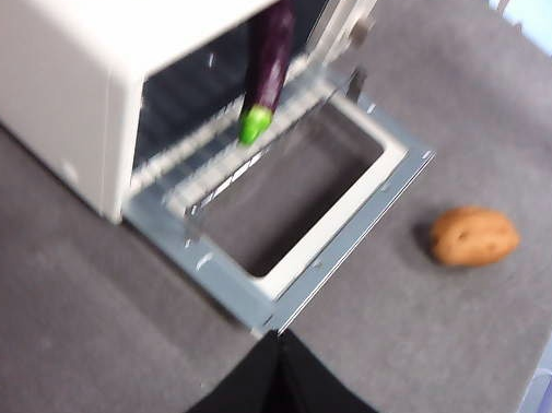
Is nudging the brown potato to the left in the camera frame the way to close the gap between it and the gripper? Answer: yes
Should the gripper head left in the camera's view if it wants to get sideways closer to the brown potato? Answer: no
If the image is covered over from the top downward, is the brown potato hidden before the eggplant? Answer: no
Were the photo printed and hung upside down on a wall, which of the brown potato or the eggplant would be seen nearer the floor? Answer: the eggplant
